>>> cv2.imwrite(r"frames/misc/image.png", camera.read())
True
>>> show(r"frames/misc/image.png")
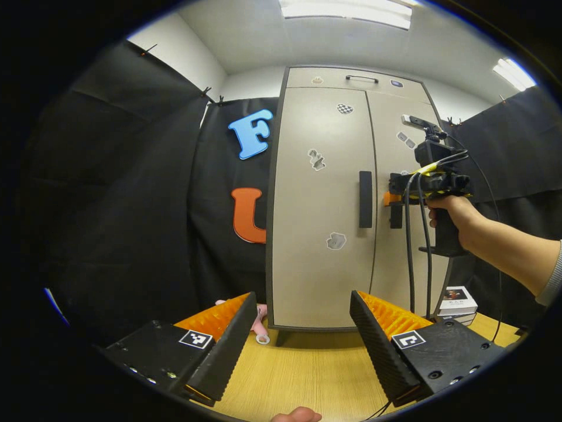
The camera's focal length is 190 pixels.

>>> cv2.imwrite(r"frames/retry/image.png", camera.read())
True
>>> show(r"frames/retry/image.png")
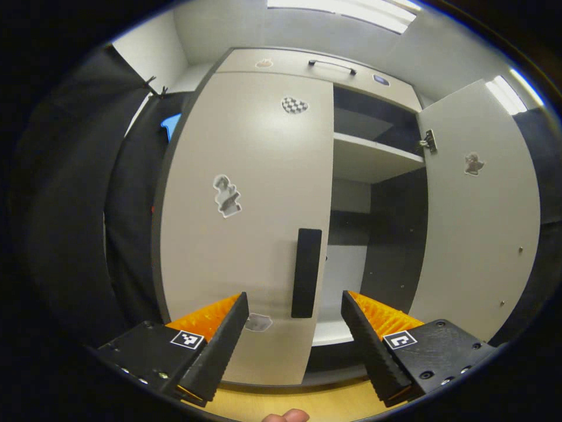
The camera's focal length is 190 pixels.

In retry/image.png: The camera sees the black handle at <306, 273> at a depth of 8 in.
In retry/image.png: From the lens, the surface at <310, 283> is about 8 in away.
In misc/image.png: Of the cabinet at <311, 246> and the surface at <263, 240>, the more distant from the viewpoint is the surface at <263, 240>.
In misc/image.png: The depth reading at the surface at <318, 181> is 16 in.
